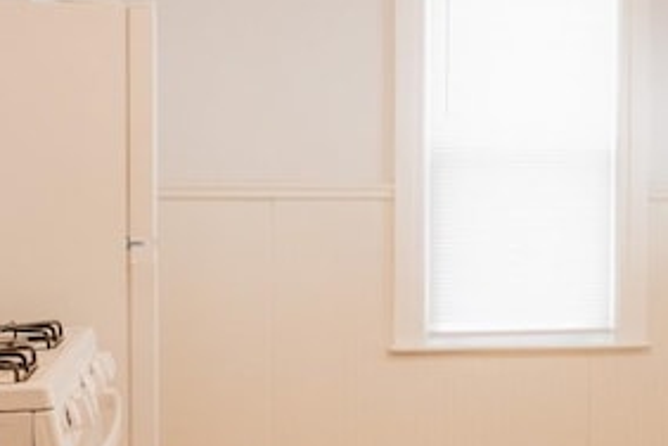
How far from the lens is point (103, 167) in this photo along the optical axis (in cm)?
221

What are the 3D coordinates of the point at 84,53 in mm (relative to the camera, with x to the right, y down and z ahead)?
(-602, -408, 2205)

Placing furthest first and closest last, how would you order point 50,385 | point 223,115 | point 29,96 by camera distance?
point 223,115 > point 29,96 > point 50,385

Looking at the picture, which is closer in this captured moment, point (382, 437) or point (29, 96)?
point (29, 96)

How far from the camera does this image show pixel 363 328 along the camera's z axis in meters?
3.47

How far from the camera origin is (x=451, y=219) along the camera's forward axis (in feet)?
11.6

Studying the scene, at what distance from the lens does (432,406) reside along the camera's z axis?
3.51 meters

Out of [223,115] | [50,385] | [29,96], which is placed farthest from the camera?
[223,115]

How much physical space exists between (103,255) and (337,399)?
4.88ft

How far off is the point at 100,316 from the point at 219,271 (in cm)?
116

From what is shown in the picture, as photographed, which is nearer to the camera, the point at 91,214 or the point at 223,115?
the point at 91,214

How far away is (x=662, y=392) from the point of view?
3654 millimetres

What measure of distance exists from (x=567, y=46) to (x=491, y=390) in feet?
4.48

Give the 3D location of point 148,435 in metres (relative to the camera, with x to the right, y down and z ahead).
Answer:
(-0.46, 0.53, 2.28)

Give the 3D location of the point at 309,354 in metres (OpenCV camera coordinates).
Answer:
(-0.09, 0.49, 3.43)

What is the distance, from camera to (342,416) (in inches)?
136

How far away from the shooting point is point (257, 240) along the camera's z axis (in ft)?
11.1

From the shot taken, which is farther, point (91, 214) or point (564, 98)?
point (564, 98)

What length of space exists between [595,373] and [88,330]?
2.25m

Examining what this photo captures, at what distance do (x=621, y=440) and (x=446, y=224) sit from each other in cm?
112

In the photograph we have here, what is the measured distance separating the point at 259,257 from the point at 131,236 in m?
1.18

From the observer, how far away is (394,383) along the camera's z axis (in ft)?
11.4

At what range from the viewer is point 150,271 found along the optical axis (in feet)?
7.39
